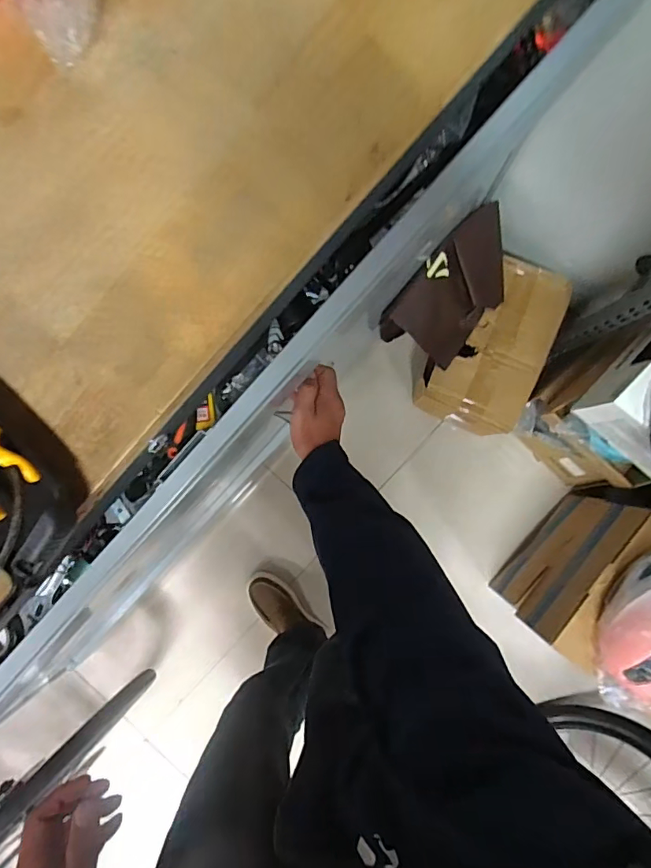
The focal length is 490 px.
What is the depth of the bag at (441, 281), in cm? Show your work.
Edges: (497, 201), (382, 339)
Actual size: about 38.2 cm
Apparent size = sqrt((497 - 382)^2 + (339 - 201)^2) = 180 px
Depth = focal length * actual size / apparent size = 490 * 38.2 / 180 = 104.0 cm
